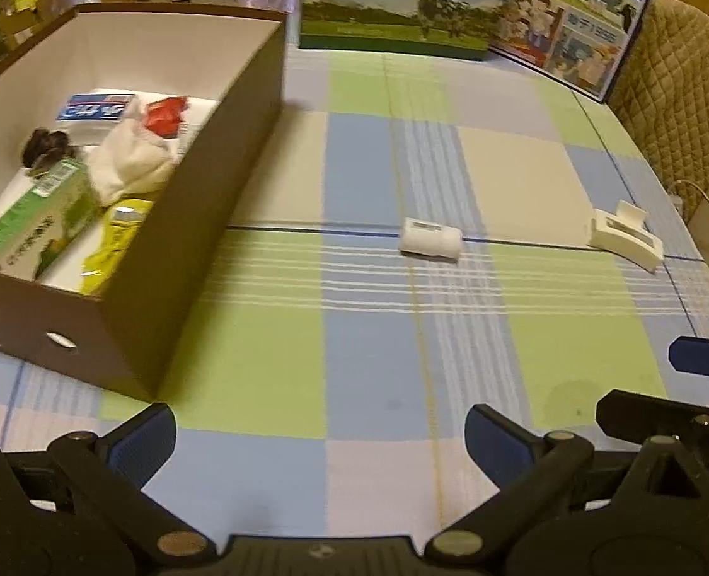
the quilted chair at <686, 85> minus the brown box at <201, 247> depth: 35.5 centimeters.
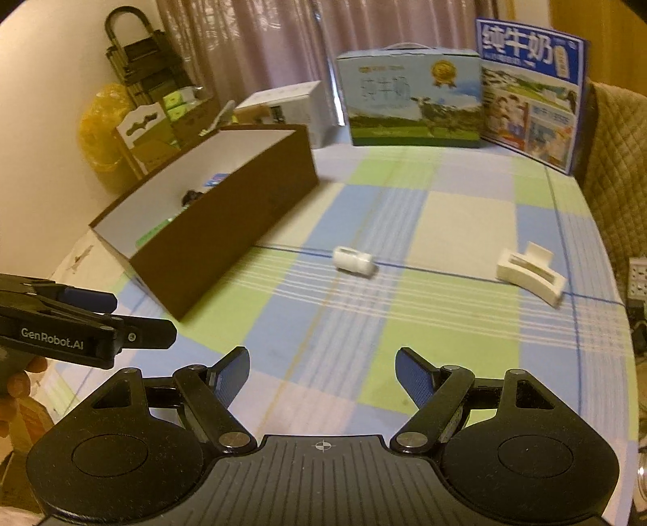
the white hair clip at <530, 275> minus the spot at <227, 451> depth: 22.4 centimeters.
